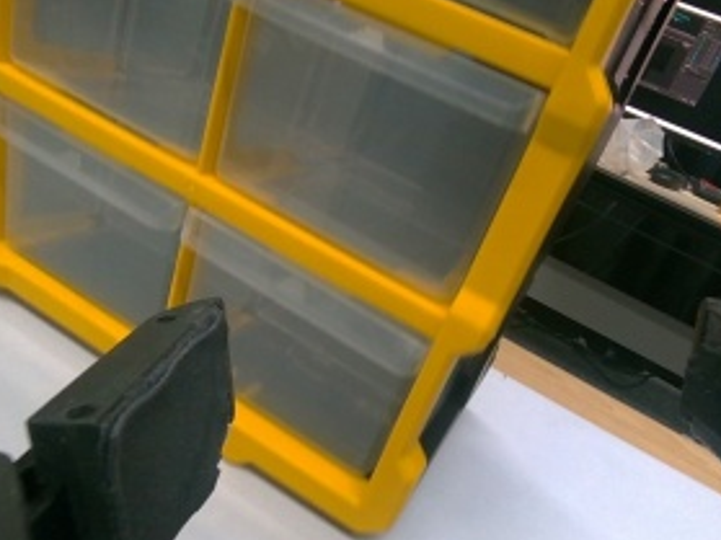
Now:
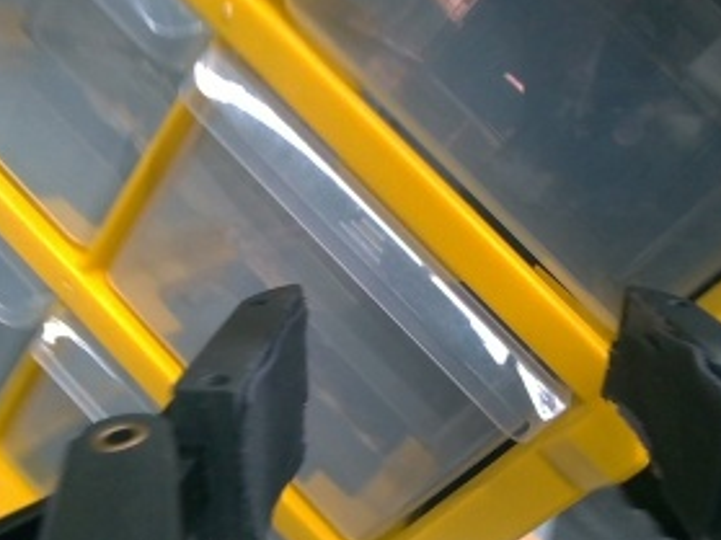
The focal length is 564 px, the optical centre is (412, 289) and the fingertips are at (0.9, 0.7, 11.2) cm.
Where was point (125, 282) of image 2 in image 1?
[230, 174]
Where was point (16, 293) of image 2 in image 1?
[162, 206]
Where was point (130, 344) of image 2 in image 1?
[247, 216]
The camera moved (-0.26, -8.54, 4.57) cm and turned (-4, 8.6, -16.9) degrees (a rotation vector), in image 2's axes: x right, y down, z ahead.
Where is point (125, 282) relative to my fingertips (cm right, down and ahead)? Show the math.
In image 1: (230, 174)
Lens distortion: small
Without the rotation = (230, 174) rotated by (4, -8.6, 16.9) degrees = (179, 60)
Disparity in y = 60 - 282 = -222 px
Pixels from centre = 60 - 289 = -229 px
Depth = (focal length · move down - pixels from centre · move ahead) / disparity = (564 · (-8.54) - (-229) · 4.57) / (-222) = (-4816.56 - (-1046.53)) / (-222) = -3770.03 / (-222) = 17.0 cm
Right of the camera = (x - centre x) · depth / focal length = (125 - 412) · 17.0 / 564 = -8.7 cm
Down from the camera = (y - centre y) · depth / focal length = (282 - 289) · 17.0 / 564 = -0.2 cm
Offset = (right, down, depth) - fingertips = (-8.7, -0.2, 17.0) - (0.9, 0.7, 11.2) = (-9.6, -0.9, 5.8) cm
Between the fingers? no
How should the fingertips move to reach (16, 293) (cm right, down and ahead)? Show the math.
In image 1: (162, 206)
Lens distortion: small
Without the rotation = (162, 206) rotated by (4, -8.6, 16.9) degrees = (94, 68)
Disparity in y = 68 - 293 = -225 px
Pixels from centre = 68 - 289 = -221 px
Depth = (focal length · move down - pixels from centre · move ahead) / disparity = (564 · (-8.54) - (-221) · 4.57) / (-225) = (-4816.56 - (-1009.97)) / (-225) = -3806.59 / (-225) = 16.9 cm
Right of the camera = (x - centre x) · depth / focal length = (16 - 412) · 16.9 / 564 = -11.9 cm
Down from the camera = (y - centre y) · depth / focal length = (293 - 289) · 16.9 / 564 = 0.1 cm
Offset = (right, down, depth) - fingertips = (-11.9, 0.1, 16.9) - (0.9, 0.7, 11.2) = (-12.8, -0.6, 5.7) cm
Between the fingers? no
